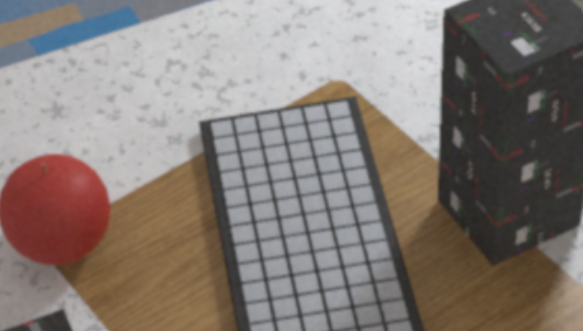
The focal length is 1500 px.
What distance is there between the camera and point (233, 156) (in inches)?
46.61

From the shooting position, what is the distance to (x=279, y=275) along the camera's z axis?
3.602 ft

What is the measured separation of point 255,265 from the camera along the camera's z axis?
110.6cm

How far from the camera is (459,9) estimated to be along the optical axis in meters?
1.023

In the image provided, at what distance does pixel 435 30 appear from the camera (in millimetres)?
1299

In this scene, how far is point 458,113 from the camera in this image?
106.7 cm
